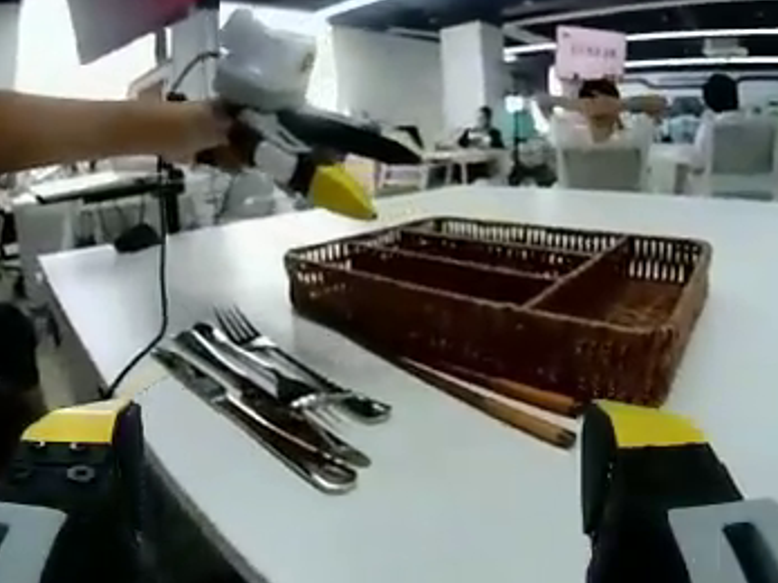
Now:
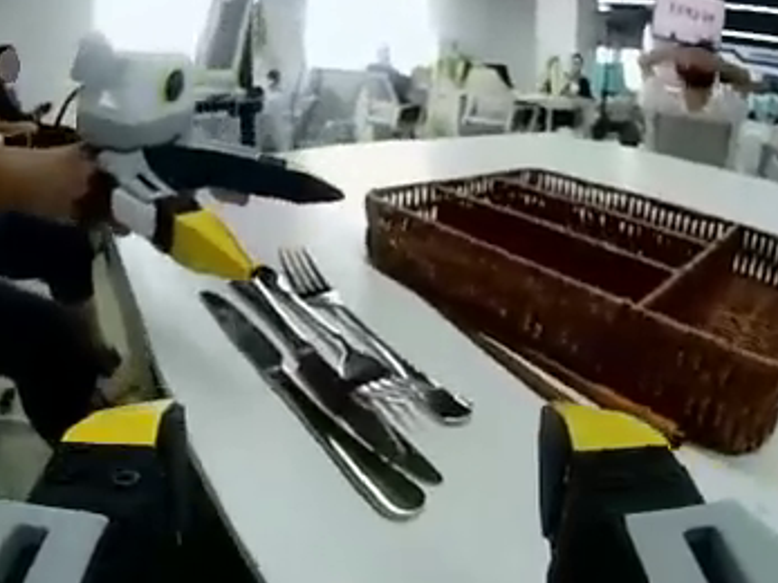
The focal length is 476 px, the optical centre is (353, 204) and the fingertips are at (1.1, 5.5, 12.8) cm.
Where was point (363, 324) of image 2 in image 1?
[292, 358]
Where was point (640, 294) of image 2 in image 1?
[525, 299]
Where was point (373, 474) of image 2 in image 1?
[311, 464]
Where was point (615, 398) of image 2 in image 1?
[519, 388]
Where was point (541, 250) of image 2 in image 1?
[444, 280]
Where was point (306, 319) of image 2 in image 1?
[242, 359]
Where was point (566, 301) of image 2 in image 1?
[464, 316]
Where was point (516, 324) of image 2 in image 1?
[426, 342]
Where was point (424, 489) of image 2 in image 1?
[355, 470]
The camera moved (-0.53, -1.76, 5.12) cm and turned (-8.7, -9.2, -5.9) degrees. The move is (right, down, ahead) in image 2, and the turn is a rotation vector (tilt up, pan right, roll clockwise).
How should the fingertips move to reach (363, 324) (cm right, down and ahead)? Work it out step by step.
Same point in image 1: (292, 358)
Lens distortion: too large to triangulate
Estimated depth ≈ 29.3 cm
Right of the camera ≈ 0.6 cm
Down from the camera ≈ 7.6 cm
From the fingertips = (right, down, depth) − fingertips = (0.6, 7.6, 29.3) − (1.1, 5.5, 12.8) = (-0.5, 2.1, 16.5) cm
If I closed now, would that point be between the fingertips? no
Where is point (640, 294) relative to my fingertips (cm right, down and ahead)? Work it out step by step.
Same point in image 1: (525, 299)
Lens distortion: too large to triangulate
Estimated depth ≈ 26.9 cm
Right of the camera ≈ 19.0 cm
Down from the camera ≈ 6.0 cm
From the fingertips = (right, down, depth) − fingertips = (19.0, 6.0, 26.9) − (1.1, 5.5, 12.8) = (17.9, 0.5, 14.1) cm
If I closed now, would that point be between the fingertips? no
